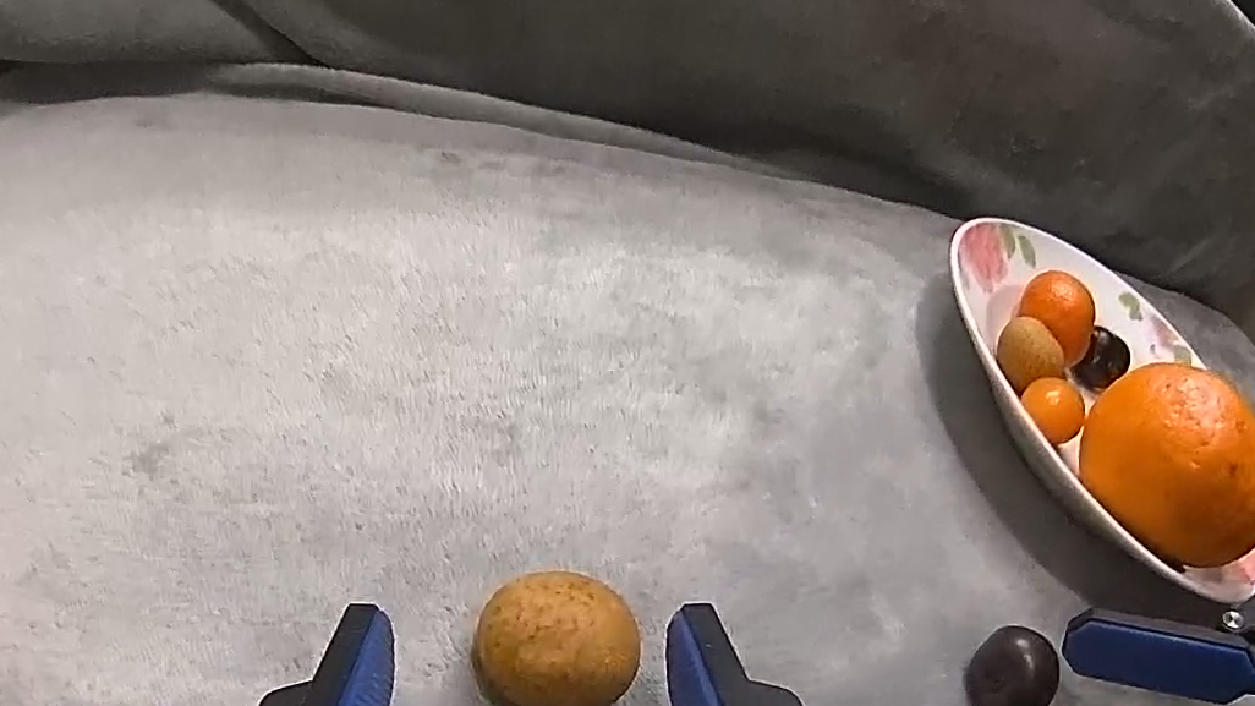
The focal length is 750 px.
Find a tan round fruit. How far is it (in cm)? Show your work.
Location: (555, 645)
Edges: (478, 624), (637, 664)
Apparent span = sqrt((637 - 478)^2 + (664 - 624)^2) = 164 px
Physical span ≈ 2.9 cm
Distance = focal length * physical span / apparent span = 750 * 2.9 / 164 = 13.3 cm
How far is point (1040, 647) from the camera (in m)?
0.142
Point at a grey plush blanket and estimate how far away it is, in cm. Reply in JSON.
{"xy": [127, 375], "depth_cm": 16.1}
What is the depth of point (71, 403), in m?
0.152
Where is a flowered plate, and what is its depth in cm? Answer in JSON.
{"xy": [997, 253], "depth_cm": 25.0}
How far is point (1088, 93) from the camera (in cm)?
26.6
